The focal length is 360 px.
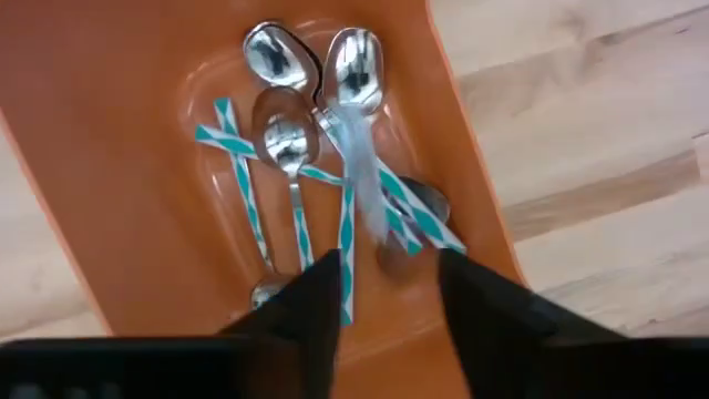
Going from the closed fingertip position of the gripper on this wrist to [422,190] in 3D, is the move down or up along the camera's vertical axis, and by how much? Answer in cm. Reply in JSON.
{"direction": "up", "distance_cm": 2.8}

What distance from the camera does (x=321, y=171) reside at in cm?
25.1

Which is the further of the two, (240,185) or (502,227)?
(240,185)

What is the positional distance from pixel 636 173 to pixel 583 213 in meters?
0.052

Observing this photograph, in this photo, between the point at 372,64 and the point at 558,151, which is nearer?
the point at 372,64

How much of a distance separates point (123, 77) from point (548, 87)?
0.925ft

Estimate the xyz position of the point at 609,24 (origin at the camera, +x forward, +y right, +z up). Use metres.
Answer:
(0.265, 0.188, 0.133)

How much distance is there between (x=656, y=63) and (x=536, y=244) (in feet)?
0.538

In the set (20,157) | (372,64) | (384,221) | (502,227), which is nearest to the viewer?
(20,157)

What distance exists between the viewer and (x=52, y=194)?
0.145 m

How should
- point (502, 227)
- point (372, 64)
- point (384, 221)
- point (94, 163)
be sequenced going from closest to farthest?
point (94, 163) → point (502, 227) → point (372, 64) → point (384, 221)

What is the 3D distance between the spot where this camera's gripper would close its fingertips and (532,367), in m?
0.054

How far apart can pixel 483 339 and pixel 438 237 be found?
0.537ft

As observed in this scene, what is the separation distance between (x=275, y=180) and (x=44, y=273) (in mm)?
183

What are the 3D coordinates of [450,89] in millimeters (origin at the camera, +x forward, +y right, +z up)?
(189, 49, 60)

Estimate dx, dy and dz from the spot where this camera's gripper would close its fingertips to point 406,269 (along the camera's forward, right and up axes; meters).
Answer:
(0.156, 0.025, -0.030)

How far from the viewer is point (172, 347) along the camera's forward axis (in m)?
0.035

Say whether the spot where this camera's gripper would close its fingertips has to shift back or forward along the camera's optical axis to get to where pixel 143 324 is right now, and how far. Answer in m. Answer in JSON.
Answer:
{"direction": "forward", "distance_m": 0.056}

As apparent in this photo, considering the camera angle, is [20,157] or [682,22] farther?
[682,22]

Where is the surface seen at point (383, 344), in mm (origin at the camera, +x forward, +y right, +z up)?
(271, 19, -107)

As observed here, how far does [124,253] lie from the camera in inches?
6.67

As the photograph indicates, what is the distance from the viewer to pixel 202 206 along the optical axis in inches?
9.57

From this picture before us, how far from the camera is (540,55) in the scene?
0.264 m

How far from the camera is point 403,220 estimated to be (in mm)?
240

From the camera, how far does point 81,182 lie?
0.159 metres

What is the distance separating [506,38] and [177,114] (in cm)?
23.9

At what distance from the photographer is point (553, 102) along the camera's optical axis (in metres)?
0.268
